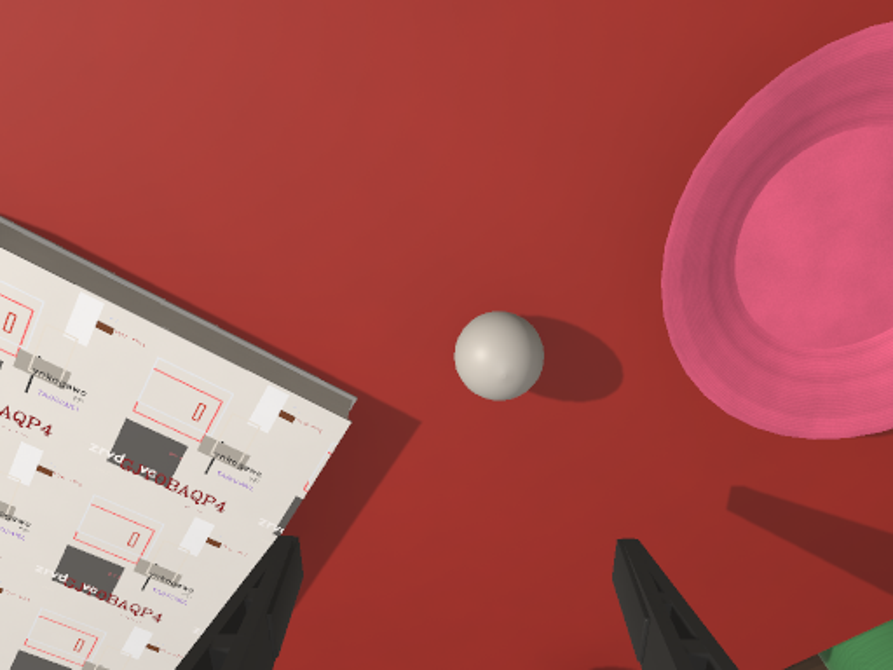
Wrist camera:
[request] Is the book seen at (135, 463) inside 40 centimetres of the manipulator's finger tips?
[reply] Yes.
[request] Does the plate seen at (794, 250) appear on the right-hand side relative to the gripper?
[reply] Yes.
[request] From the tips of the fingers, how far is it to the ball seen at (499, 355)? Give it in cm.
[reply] 9.1 centimetres.
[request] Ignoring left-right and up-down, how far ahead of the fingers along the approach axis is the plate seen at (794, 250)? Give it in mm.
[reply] 121 millimetres.
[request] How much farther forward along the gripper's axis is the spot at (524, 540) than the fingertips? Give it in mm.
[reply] 124 millimetres.
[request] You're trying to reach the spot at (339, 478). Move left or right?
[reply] Left.
